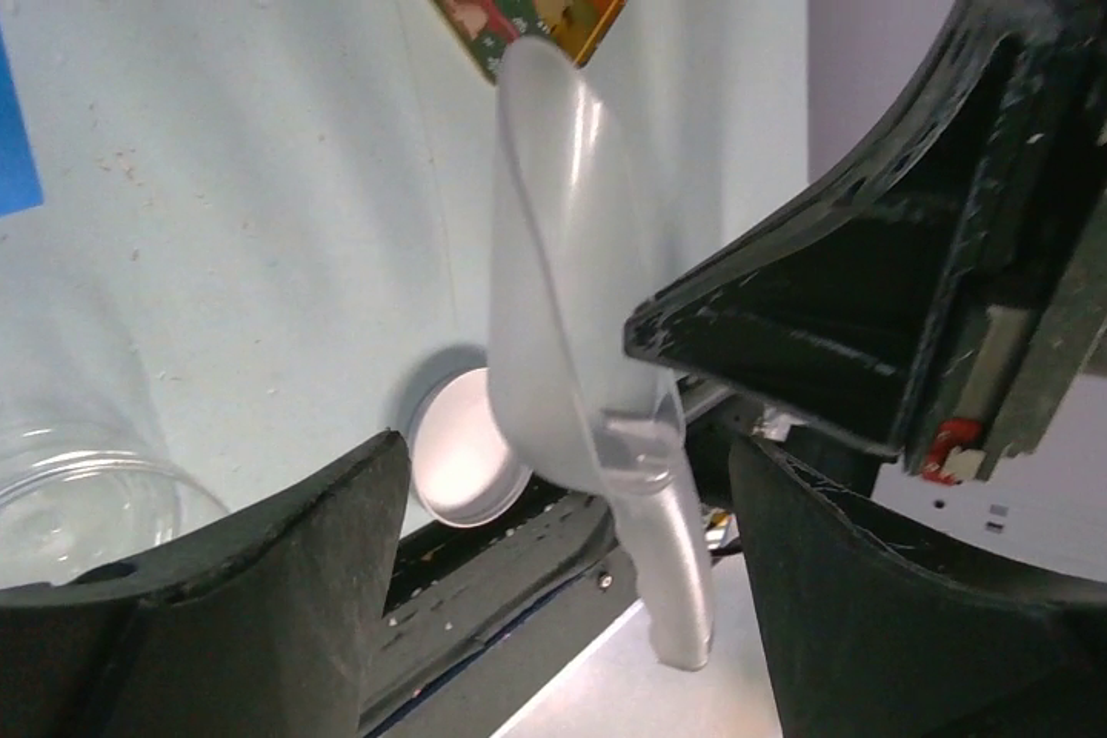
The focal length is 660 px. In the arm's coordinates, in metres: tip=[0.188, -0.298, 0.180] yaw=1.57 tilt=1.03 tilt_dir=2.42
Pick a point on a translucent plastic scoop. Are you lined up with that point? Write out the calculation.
Translucent plastic scoop: pixel (585, 403)
Where the gripper would land if lowered straight down: (244, 362)
Gap right in the picture: about 0.030 m
Gap up in the picture: about 0.002 m
Picture right, in the arm's axes = (cos(yaw), sin(yaw)) = (cos(1.57), sin(1.57)) = (0.001, 1.000)
Picture up, in the arm's axes = (-sin(yaw), cos(yaw)) = (-1.000, 0.001)
Move = gap right * picture right + gap up * picture up = 0.030 * (0.001, 1.000) + 0.002 * (-1.000, 0.001) = (-0.002, 0.030) m
Goal = tip + move = (0.188, -0.298) + (-0.002, 0.030) = (0.186, -0.268) m
Length of the move = sqrt((-0.002)^2 + 0.030^2) = 0.030 m
Lined up (within 0.02 m)? 0.030 >= 0.02, so no
